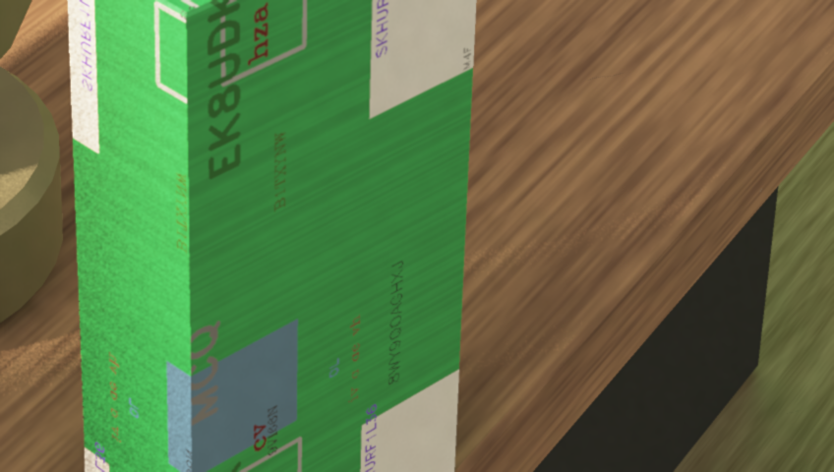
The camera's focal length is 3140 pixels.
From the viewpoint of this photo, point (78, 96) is 68.5 cm away.
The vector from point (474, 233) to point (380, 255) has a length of 15.5 cm.
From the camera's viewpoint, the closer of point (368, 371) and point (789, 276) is point (368, 371).
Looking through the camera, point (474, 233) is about 88.0 cm away.
